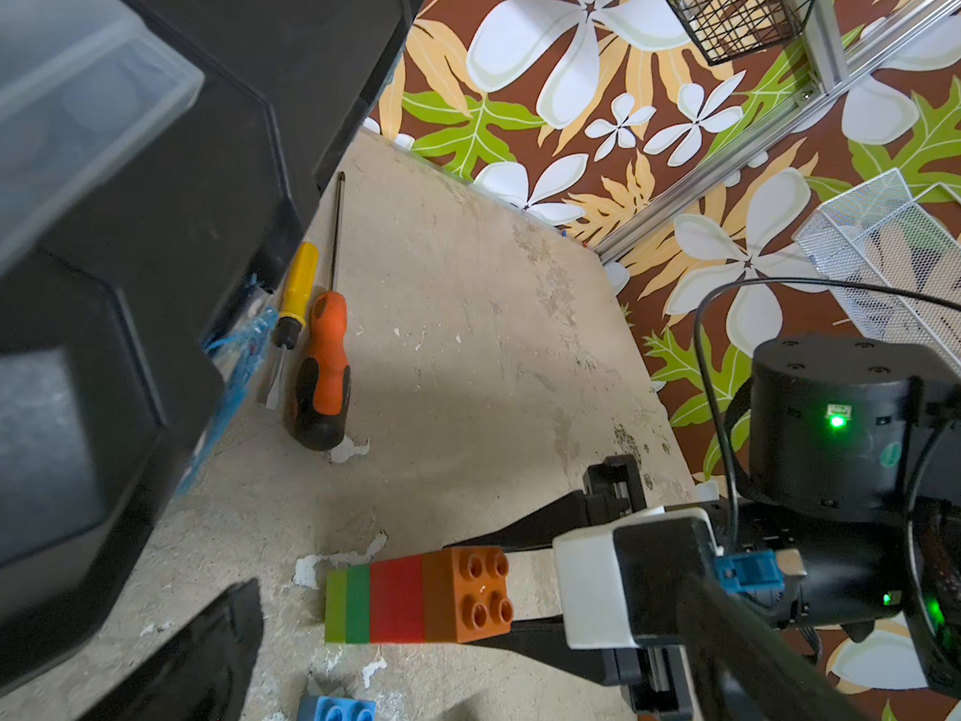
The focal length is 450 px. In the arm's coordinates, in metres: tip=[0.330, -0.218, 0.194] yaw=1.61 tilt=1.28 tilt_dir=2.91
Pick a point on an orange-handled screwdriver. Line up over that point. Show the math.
Orange-handled screwdriver: pixel (322, 367)
Where the gripper would land: (203, 689)
Gap right in the image ≈ 0.002 m
Gap up in the image ≈ 0.150 m
Image right, in the arm's axes = (cos(yaw), sin(yaw)) = (cos(1.61), sin(1.61)) = (-0.039, 0.999)
Image up, in the arm's axes = (-sin(yaw), cos(yaw)) = (-0.999, -0.039)
Move = gap right × image right + gap up × image up = 0.002 × (-0.039, 0.999) + 0.150 × (-0.999, -0.039) = (-0.150, -0.004) m
Target = tip + move = (0.330, -0.218) + (-0.150, -0.004) = (0.180, -0.222) m
Distance to move = √((-0.150)² + (-0.004)²) = 0.150 m
Lined up already (within 0.02 m)? 0.150 ≥ 0.02, so no
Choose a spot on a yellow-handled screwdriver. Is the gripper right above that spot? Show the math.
Yellow-handled screwdriver: pixel (296, 290)
Where the gripper would land: (203, 689)
Gap right in the image ≈ -0.024 m, ignoring height (the point only appears right of the landing spot because of the viewpoint)
Gap up in the image ≈ 0.205 m
Image right, in the arm's axes = (cos(yaw), sin(yaw)) = (cos(1.61), sin(1.61)) = (-0.039, 0.999)
Image up, in the arm's axes = (-sin(yaw), cos(yaw)) = (-0.999, -0.039)
Move = gap right × image right + gap up × image up = -0.024 × (-0.039, 0.999) + 0.205 × (-0.999, -0.039) = (-0.204, -0.032) m
Target = tip + move = (0.330, -0.218) + (-0.204, -0.032) = (0.126, -0.250) m
Distance to move = √((-0.204)² + (-0.032)²) = 0.206 m
Lined up (within 0.02 m)? 0.206 ≥ 0.02, so no
